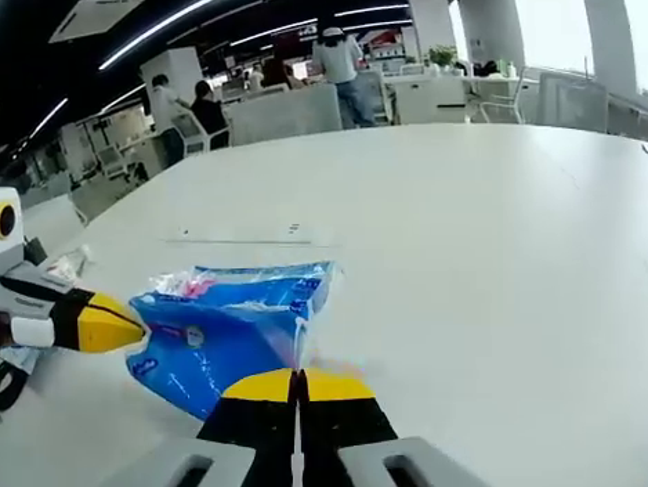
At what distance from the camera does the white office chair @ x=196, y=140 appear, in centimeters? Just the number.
287.2

